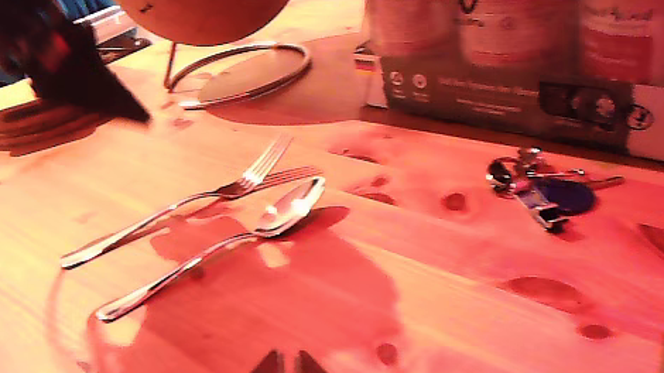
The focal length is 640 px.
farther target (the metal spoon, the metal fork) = metal fork
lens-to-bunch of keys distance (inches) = 17.0
